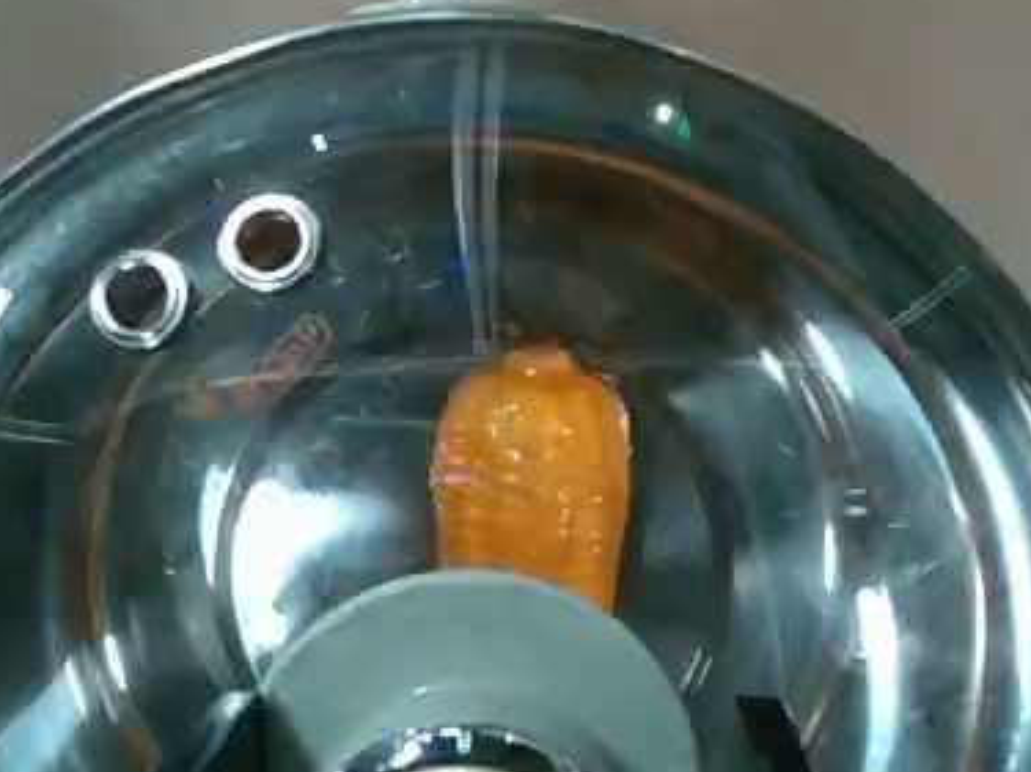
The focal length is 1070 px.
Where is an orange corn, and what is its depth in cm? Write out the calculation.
Pixel: (531, 473)
Edges: (434, 455), (630, 483)
Size in pixels = sqrt((630 - 434)**2 + (483 - 455)**2) = 198 px
Real size ~ 4.6 cm
Depth = focal length * real size / size in pixels = 1070 * 4.6 / 198 = 24.9 cm
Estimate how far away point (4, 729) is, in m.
0.21
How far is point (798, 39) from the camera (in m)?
0.32
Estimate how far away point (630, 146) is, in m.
0.20
